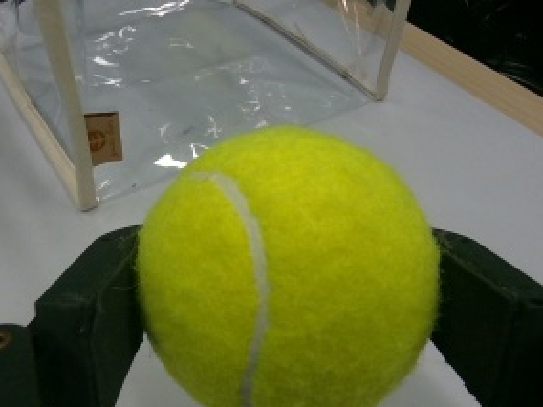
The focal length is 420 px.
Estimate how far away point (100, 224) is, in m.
0.24
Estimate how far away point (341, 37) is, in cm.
40.2
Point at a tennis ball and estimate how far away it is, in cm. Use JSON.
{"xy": [287, 258], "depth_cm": 5.6}
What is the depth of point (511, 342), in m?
0.07
